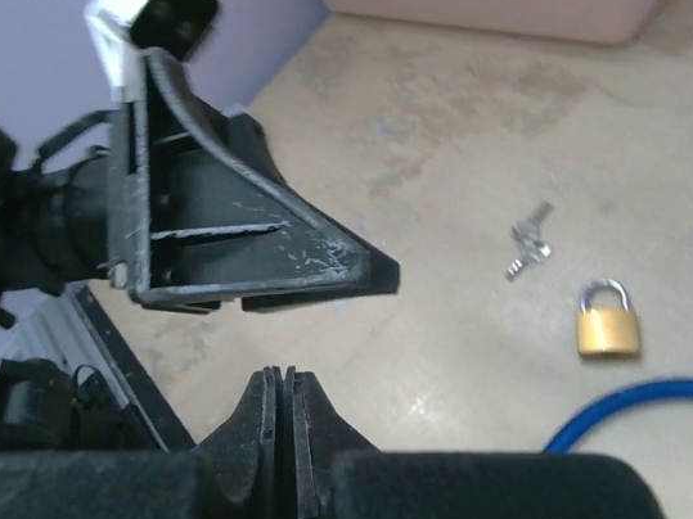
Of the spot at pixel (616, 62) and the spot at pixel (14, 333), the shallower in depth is the spot at pixel (616, 62).
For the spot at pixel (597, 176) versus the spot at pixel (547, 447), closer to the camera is the spot at pixel (547, 447).
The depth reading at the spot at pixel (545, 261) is 17.6 inches.
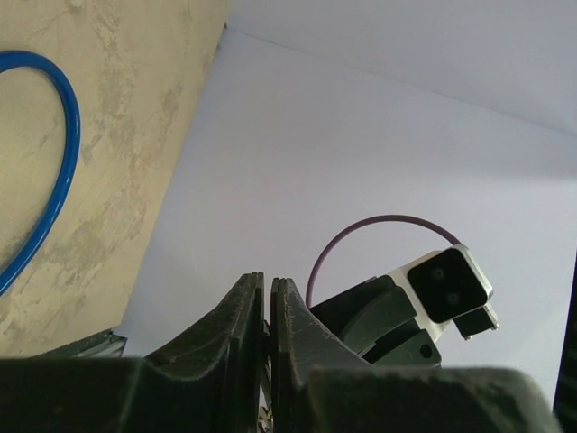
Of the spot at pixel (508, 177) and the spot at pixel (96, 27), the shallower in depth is the spot at pixel (96, 27).
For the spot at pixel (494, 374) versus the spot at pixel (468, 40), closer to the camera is the spot at pixel (494, 374).
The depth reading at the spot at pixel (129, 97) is 20.1 inches.
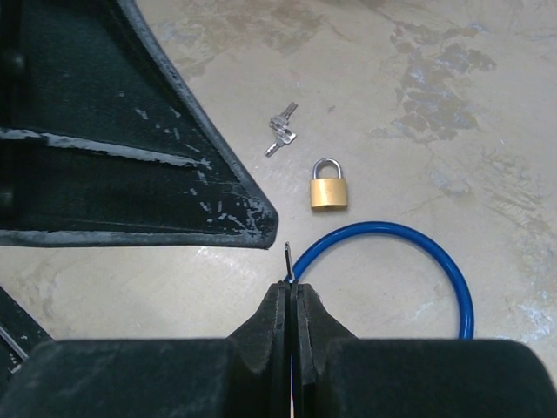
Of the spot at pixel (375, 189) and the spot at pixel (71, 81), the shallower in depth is the spot at pixel (71, 81).
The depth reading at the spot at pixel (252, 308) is 14.3 inches.
